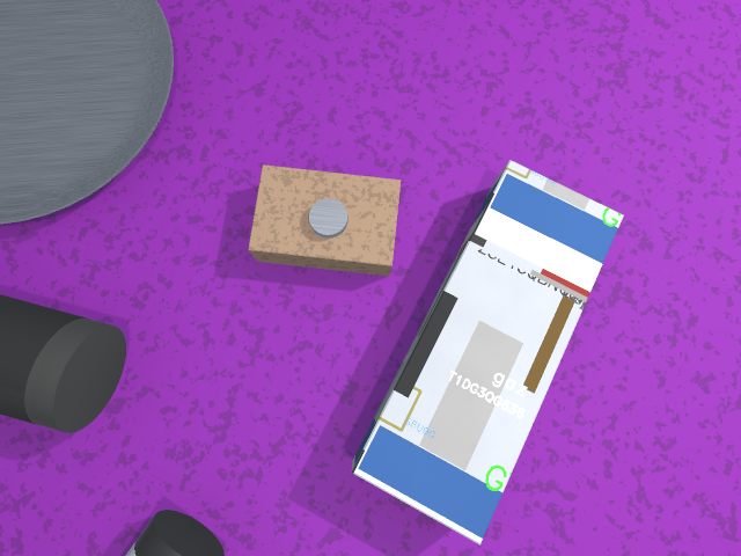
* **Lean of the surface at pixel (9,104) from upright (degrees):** 90
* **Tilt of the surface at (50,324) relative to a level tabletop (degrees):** 49
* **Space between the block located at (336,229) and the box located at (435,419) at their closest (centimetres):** 3.2
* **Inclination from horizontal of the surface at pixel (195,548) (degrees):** 90
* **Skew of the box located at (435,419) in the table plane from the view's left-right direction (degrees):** 62
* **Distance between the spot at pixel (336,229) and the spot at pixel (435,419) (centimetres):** 11.9
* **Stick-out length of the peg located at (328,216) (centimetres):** 0.6
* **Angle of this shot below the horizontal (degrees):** 78
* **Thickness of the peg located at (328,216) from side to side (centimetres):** 2.3
